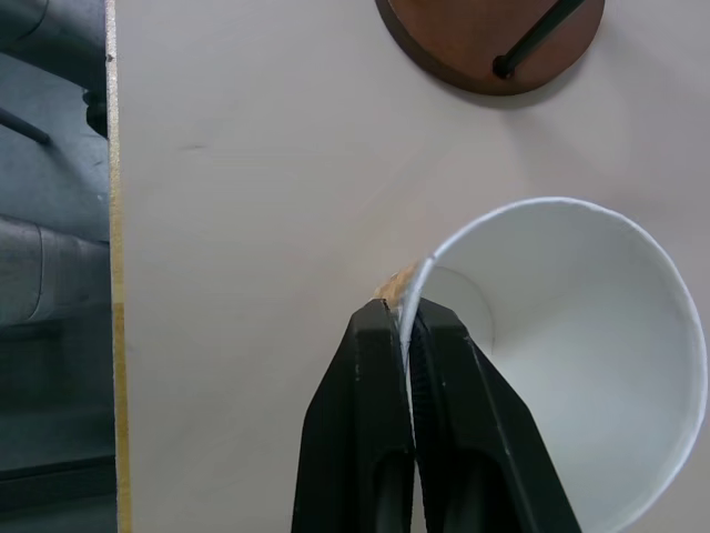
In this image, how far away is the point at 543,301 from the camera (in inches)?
5.13

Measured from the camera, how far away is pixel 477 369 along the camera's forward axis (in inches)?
2.68

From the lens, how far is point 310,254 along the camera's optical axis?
16.5cm

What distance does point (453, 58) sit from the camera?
17.6cm

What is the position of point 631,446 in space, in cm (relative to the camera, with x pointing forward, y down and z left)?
(9.5, 3.9, -6.2)

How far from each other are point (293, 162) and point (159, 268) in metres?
0.06

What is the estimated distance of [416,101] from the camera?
7.05 inches

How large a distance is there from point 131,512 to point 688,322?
0.566ft

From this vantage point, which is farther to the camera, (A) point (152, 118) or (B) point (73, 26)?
(B) point (73, 26)

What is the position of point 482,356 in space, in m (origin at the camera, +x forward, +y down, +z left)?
(0.071, 0.015, -0.022)

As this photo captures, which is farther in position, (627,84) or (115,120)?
(627,84)

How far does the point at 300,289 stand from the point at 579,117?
0.484 ft

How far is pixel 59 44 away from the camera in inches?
15.27

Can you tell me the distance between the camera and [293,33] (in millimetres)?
168

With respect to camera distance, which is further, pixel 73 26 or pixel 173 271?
pixel 73 26

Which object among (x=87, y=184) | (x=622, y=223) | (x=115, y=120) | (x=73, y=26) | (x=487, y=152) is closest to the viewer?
(x=622, y=223)

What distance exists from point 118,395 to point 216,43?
13.1cm

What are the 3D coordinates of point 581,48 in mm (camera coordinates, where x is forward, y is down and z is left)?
(191, -97, -103)

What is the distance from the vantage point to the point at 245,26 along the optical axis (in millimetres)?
164

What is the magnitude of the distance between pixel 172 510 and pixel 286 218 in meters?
0.11

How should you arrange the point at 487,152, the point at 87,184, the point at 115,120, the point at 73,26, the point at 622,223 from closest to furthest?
the point at 622,223
the point at 115,120
the point at 487,152
the point at 73,26
the point at 87,184

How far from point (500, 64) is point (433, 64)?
2.8cm

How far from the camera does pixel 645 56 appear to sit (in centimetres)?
20.4
